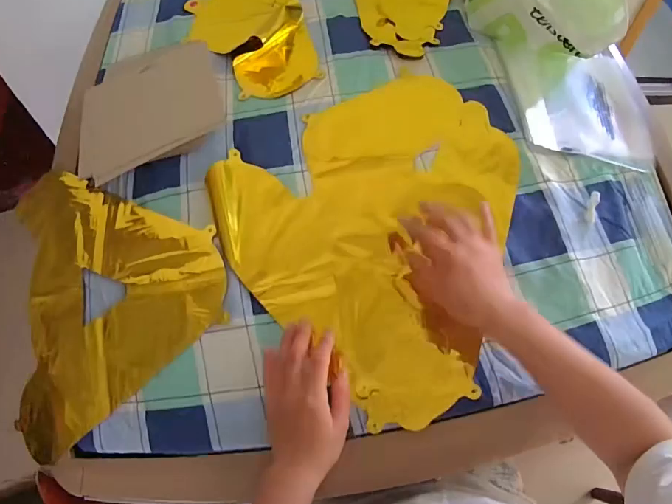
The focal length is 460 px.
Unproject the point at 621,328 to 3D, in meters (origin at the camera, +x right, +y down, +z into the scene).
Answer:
(0.327, 0.092, 0.445)

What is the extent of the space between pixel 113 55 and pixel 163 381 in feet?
1.76

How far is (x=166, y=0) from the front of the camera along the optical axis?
2.275ft

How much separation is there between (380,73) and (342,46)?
0.08m

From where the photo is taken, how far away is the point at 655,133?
1.841ft

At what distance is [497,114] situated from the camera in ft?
1.84

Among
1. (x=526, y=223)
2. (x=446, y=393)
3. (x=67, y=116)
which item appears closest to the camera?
(x=446, y=393)

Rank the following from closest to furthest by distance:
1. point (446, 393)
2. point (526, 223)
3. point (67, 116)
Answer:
point (446, 393)
point (526, 223)
point (67, 116)

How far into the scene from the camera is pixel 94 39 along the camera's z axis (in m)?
0.66

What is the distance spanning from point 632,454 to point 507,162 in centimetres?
37.6

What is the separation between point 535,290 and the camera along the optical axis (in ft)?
1.57

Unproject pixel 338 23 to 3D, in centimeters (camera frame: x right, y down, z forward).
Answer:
(-0.5, -35.1, 64.0)

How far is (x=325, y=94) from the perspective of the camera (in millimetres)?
582

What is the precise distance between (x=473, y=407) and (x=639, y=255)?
301mm

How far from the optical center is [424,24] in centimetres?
63.9

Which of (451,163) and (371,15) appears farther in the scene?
(371,15)

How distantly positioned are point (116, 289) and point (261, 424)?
9.24 inches

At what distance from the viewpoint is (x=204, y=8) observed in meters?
0.67

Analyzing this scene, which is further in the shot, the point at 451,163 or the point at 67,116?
the point at 67,116

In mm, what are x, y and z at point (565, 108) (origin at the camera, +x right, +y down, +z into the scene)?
(322, -206, 564)

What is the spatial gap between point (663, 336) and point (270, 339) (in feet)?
1.53

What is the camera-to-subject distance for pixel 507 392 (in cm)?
43.5
